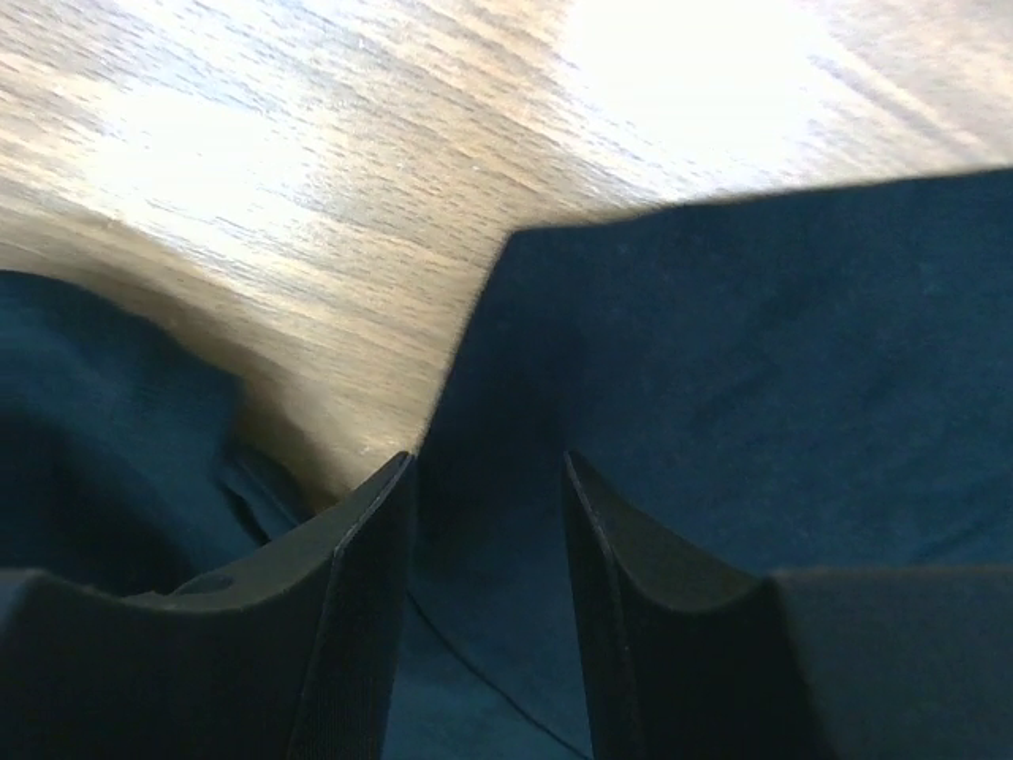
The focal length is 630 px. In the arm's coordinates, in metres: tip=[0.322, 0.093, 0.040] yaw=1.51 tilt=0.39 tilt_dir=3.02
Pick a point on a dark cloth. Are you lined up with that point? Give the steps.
Dark cloth: pixel (782, 371)
Going straight down, the gripper lands at: (488, 434)
Gap right in the image ~ 0.074 m
Gap up in the image ~ 0.016 m
Image right, in the arm's axes = (cos(yaw), sin(yaw)) = (cos(1.51), sin(1.51)) = (0.061, 0.998)
Image up, in the arm's axes = (-sin(yaw), cos(yaw)) = (-0.998, 0.061)
Move = gap right * image right + gap up * image up = 0.074 * (0.061, 0.998) + 0.016 * (-0.998, 0.061) = (-0.011, 0.075) m
Goal = tip + move = (0.322, 0.093) + (-0.011, 0.075) = (0.311, 0.168) m
Distance to move = sqrt((-0.011)**2 + 0.075**2) = 0.076 m
Lined up (within 0.02 m)? 0.076 >= 0.02, so no
